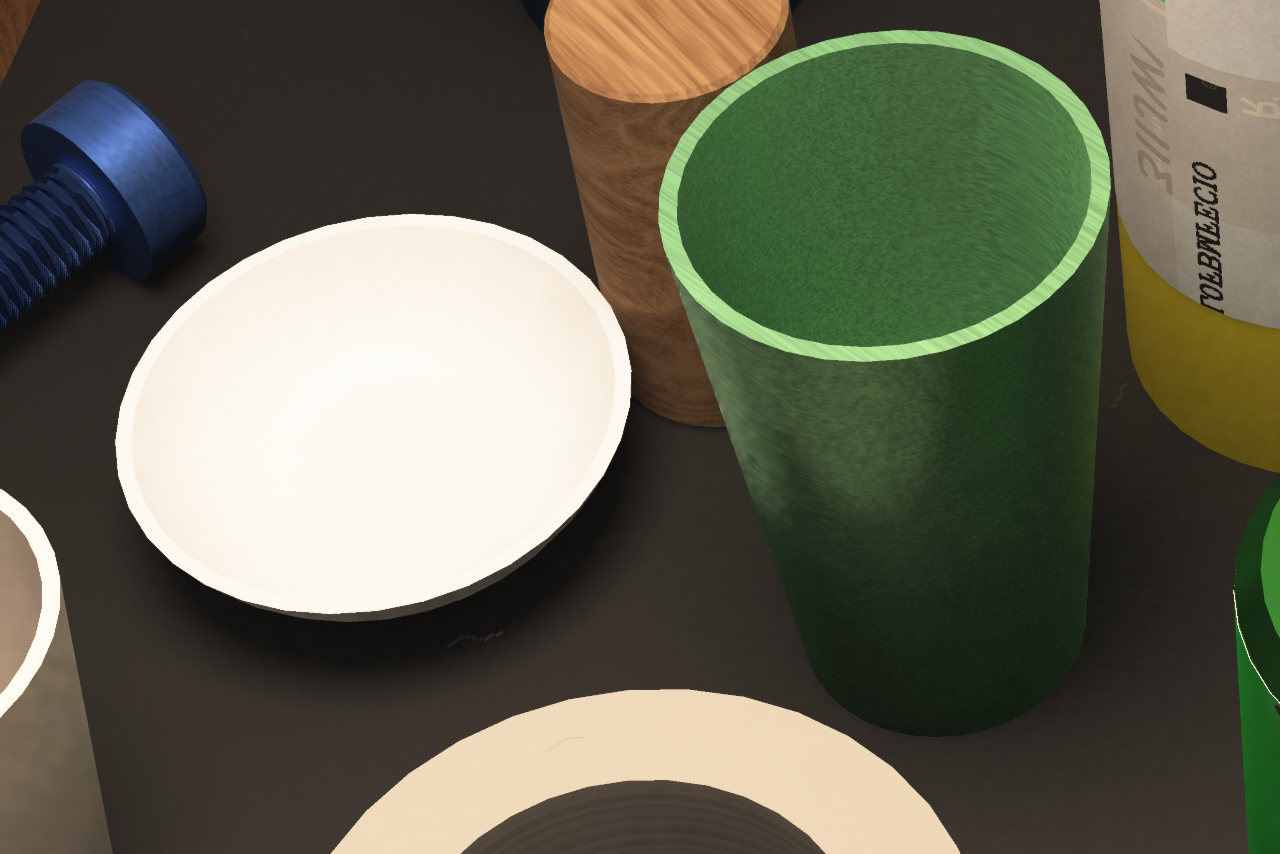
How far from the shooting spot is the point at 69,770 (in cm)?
70.7

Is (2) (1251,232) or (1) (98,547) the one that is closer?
(2) (1251,232)

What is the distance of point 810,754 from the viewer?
2.269 ft

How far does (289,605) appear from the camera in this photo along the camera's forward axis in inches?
29.80

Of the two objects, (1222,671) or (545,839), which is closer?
(545,839)

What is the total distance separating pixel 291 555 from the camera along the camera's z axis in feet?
2.599

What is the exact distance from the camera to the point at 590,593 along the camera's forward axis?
78.2cm

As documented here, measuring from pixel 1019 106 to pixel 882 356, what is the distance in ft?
0.209

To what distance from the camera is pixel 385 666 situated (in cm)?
77.7

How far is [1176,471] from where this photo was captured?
0.781 m

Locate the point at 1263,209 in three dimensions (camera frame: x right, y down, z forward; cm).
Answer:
(10.6, -3.7, 72.4)

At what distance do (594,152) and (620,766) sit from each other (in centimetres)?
12.0

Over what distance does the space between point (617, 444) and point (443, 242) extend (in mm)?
66

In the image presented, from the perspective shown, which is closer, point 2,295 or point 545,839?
point 545,839

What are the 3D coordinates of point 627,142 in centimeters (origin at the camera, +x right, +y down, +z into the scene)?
(-0.2, -5.0, 74.6)

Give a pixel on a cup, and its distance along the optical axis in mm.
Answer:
(924,441), 675 mm

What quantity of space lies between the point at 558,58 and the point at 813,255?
0.059 m

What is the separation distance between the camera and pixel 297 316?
0.817 meters
